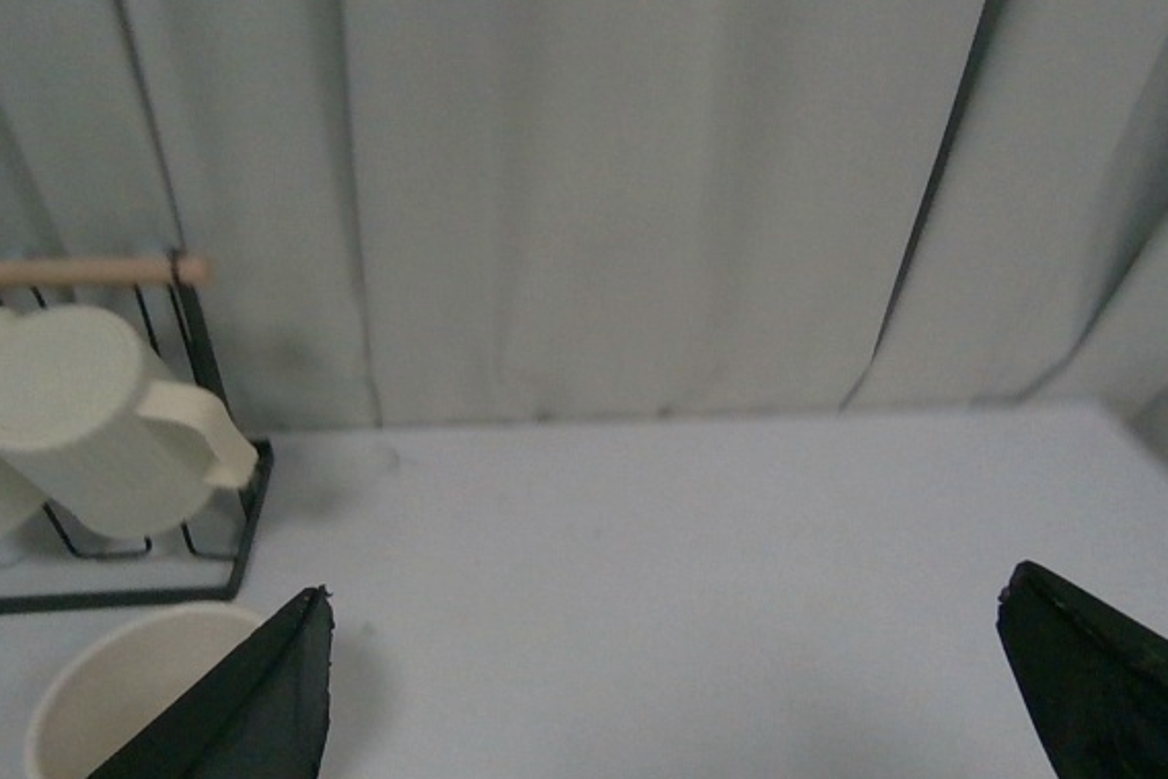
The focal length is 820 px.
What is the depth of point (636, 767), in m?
0.387
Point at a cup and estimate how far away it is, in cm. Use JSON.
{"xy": [68, 397], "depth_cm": 34.2}
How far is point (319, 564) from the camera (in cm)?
48.0
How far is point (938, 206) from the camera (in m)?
0.482
